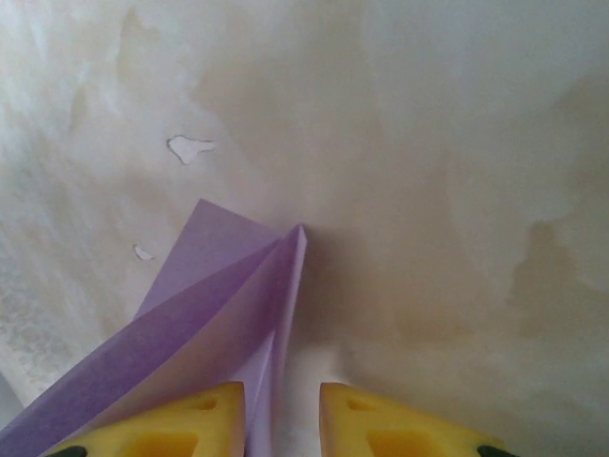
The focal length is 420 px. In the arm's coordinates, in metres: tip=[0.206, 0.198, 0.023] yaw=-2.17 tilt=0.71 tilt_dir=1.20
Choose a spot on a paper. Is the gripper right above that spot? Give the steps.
Paper: pixel (239, 279)
Going straight down, the gripper lands at: (321, 363)
Offset right in the image: about -0.023 m
Offset up in the image: about 0.017 m
Image right, in the arm's axes = (cos(yaw), sin(yaw)) = (cos(-2.17), sin(-2.17)) = (-0.564, -0.826)
Image up, in the arm's axes = (-sin(yaw), cos(yaw)) = (0.826, -0.564)
Move = offset right * image right + offset up * image up = -0.023 * (-0.564, -0.826) + 0.017 * (0.826, -0.564) = (0.027, 0.009) m
Goal = tip + move = (0.206, 0.198) + (0.027, 0.009) = (0.233, 0.207) m
Length of the move = sqrt(0.027^2 + 0.009^2) = 0.028 m
Lined up (within 0.02 m)? 0.028 >= 0.02, so no
